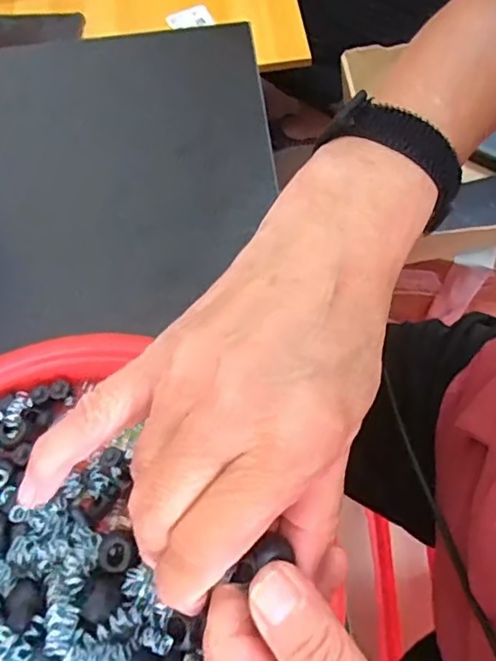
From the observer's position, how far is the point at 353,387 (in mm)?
182

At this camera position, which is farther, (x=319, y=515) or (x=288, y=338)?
(x=319, y=515)

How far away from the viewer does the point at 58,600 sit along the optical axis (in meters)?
0.28

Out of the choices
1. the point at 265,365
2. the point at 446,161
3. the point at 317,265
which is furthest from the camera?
the point at 446,161

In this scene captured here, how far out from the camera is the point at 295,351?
176 mm

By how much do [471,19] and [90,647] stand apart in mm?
310

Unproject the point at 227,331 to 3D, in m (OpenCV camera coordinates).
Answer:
(-0.005, -0.001, 0.185)

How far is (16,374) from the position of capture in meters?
0.33

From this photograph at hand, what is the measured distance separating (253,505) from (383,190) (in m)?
0.11

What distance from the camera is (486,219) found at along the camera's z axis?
25.74 inches

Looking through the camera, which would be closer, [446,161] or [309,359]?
[309,359]

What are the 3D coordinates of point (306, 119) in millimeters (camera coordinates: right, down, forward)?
(125, -440, 1156)

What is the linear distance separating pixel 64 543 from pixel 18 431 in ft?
0.20

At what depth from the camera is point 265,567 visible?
19.1 cm

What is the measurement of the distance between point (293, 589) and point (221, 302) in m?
0.09

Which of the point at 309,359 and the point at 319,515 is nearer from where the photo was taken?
the point at 309,359

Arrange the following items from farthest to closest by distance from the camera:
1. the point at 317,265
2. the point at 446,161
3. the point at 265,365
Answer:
the point at 446,161, the point at 317,265, the point at 265,365

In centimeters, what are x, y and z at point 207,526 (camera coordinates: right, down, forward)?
(-0.9, 5.3, 18.2)

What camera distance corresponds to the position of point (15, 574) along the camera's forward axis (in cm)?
29.4

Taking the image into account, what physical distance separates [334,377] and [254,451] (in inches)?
1.20

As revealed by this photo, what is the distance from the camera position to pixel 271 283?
0.629 feet

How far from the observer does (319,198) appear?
20.4 cm

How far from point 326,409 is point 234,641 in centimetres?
7.8
